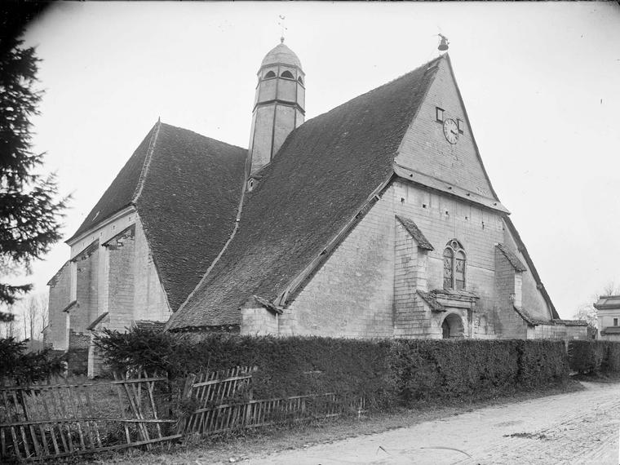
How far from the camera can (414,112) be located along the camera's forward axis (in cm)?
1956

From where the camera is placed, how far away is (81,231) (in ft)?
89.9

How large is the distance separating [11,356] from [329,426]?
20.5ft

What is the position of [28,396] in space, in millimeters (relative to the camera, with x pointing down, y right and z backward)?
(2412, -4136, -8150)

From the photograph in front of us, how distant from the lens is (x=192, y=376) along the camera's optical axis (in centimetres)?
965

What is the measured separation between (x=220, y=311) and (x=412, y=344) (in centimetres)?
590

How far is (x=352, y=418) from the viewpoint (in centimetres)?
1208

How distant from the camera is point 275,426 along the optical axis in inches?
422

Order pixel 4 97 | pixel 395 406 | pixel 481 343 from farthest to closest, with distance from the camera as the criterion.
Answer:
pixel 481 343
pixel 395 406
pixel 4 97

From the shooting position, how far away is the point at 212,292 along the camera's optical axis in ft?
60.6

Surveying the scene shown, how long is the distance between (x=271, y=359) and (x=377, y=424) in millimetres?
2772

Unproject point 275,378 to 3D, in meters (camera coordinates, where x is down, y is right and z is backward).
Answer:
(2.91, -0.69, -11.01)

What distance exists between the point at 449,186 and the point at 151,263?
11303 millimetres

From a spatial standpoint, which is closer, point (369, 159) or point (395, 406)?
point (395, 406)

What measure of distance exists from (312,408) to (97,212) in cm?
1897

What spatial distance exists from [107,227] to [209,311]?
406 inches

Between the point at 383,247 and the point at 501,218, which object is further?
the point at 501,218

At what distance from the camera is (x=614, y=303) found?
39216mm

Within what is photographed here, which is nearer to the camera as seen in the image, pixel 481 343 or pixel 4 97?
pixel 4 97

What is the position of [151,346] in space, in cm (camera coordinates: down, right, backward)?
(194, -270, -945)

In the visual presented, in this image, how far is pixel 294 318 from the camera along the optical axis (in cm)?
1485

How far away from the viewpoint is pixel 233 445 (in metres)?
9.53

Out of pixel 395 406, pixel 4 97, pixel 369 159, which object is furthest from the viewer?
pixel 369 159
